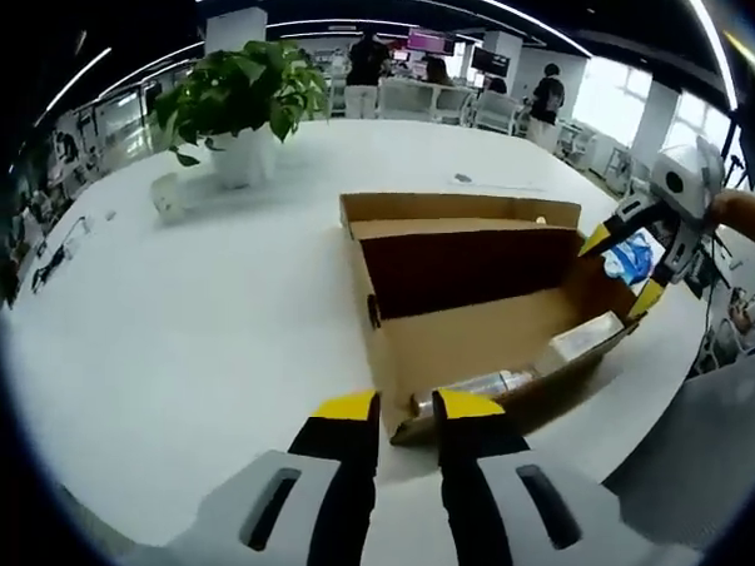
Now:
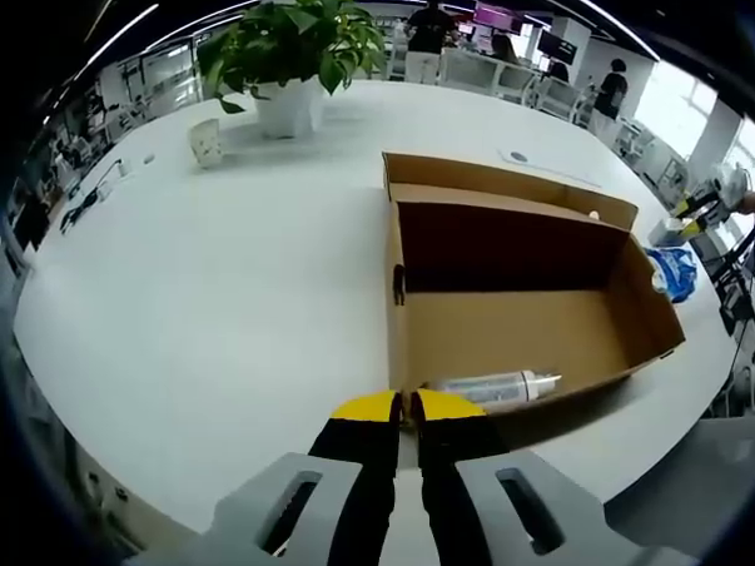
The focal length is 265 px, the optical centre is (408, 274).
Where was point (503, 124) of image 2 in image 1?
[445, 148]
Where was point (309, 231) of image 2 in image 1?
[279, 276]
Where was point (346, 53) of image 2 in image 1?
[291, 98]
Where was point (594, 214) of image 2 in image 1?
[540, 220]
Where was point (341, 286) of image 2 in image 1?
[317, 323]
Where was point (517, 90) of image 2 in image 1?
[455, 111]
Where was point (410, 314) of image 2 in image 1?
[389, 338]
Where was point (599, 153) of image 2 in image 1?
[541, 160]
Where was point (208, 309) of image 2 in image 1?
[195, 361]
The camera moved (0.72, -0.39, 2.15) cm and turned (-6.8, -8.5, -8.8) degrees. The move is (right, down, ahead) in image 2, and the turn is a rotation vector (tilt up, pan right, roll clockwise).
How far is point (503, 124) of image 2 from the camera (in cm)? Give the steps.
Match in image 1: (445, 148)
Lens distortion: too large to triangulate
Depth: about 62.9 cm
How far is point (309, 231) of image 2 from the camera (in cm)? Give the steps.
Match in image 1: (279, 276)
Lens distortion: too large to triangulate
Depth: about 28.9 cm
